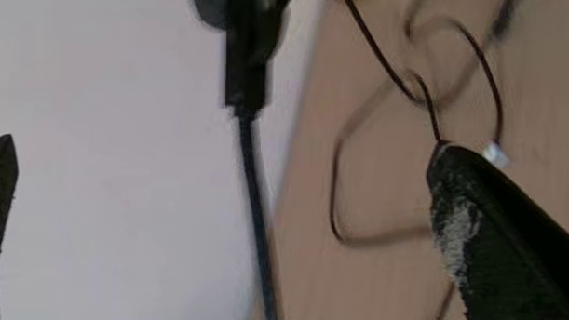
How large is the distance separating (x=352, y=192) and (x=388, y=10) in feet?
0.598

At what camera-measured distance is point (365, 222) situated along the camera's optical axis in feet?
1.718

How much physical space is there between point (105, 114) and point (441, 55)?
0.281 m

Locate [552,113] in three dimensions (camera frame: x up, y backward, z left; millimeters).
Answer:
(30, -440, -172)

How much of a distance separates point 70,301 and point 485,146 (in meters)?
0.328

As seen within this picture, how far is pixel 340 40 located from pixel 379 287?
0.265m

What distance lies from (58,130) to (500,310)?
414 millimetres

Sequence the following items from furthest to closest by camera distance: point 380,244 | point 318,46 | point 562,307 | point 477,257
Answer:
point 318,46 → point 380,244 → point 477,257 → point 562,307

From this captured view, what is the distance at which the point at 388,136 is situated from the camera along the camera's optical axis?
0.543m

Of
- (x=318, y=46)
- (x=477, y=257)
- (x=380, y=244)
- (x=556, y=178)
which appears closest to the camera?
(x=477, y=257)

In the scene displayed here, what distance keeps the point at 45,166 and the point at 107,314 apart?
0.420ft

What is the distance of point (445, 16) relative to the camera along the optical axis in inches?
21.62

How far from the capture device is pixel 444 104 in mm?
512

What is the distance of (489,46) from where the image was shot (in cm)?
50.1

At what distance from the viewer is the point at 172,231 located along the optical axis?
0.513 m

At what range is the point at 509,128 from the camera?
18.12 inches

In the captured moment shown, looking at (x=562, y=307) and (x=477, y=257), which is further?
(x=477, y=257)

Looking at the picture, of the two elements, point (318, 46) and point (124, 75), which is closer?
point (124, 75)

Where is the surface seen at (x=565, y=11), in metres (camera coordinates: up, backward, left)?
(0.102, -0.466, -0.189)

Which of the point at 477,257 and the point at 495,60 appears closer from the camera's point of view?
the point at 477,257

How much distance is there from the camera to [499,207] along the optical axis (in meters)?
0.108

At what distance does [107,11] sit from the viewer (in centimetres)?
49.8

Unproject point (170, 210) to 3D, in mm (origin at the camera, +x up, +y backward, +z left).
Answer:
(-43, -515, 100)
